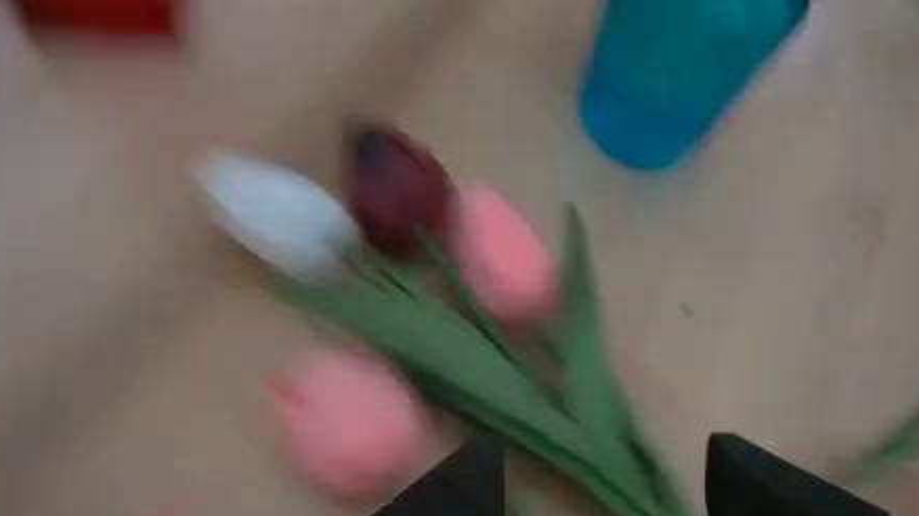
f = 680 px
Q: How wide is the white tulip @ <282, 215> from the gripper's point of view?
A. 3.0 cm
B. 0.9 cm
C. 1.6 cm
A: A
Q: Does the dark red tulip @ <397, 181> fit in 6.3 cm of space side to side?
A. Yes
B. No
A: A
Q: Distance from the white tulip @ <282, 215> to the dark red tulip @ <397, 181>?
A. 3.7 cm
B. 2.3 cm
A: A
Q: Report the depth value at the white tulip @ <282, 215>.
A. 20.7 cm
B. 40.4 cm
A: A
